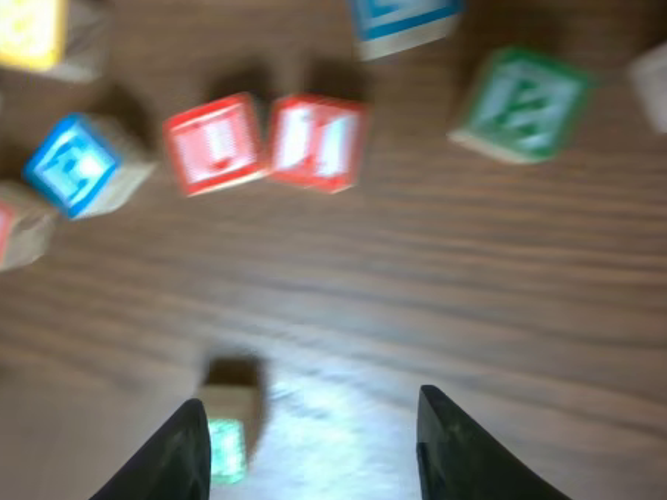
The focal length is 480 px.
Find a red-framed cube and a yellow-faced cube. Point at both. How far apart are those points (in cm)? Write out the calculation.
Red-framed cube: at (213, 142), depth ≈ 17.8 cm
Yellow-faced cube: at (24, 16), depth ≈ 18.2 cm
Offset across the image ≈ 8.9 cm
Depth offset = 18.2 - 17.8 = 0.4 cm
Straight-line distance = √(offset across the image² + depth offset²) = √(8.9² + 0.4²) = 8.9 cm
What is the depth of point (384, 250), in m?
0.204
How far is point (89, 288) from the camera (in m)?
0.234
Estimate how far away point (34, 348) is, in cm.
24.7
